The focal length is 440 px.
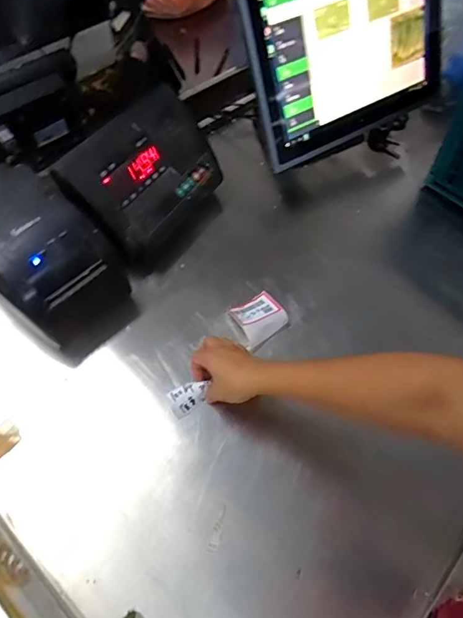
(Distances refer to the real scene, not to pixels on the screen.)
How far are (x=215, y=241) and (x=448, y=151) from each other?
44.4 centimetres

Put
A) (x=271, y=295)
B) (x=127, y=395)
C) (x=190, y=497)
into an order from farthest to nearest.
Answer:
(x=271, y=295) → (x=127, y=395) → (x=190, y=497)

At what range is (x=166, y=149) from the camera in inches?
28.13

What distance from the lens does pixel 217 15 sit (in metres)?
1.09

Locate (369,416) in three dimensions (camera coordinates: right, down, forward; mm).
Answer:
(134, 105, 420)

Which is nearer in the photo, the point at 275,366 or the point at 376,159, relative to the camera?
the point at 275,366

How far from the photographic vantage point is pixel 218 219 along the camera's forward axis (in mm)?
797

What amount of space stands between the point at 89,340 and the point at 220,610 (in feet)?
1.27

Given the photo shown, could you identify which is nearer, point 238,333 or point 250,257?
point 238,333

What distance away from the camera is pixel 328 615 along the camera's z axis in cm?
48.2

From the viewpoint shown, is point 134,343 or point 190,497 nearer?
point 190,497

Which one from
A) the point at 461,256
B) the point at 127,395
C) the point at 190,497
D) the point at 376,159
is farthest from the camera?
the point at 376,159

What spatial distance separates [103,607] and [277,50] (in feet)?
2.53

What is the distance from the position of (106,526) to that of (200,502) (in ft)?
0.37

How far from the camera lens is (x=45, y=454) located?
56.6 cm

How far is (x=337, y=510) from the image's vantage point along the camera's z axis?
54.3cm

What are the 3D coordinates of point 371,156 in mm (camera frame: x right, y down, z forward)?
(301, -326, 934)

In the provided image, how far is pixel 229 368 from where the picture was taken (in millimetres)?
530

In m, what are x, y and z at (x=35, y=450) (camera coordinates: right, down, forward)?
(-0.245, 0.178, 0.568)

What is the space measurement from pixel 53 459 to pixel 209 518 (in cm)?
20.8

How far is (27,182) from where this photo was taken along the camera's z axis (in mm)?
639

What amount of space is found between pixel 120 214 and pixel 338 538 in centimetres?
52.1

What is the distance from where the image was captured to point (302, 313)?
680 millimetres
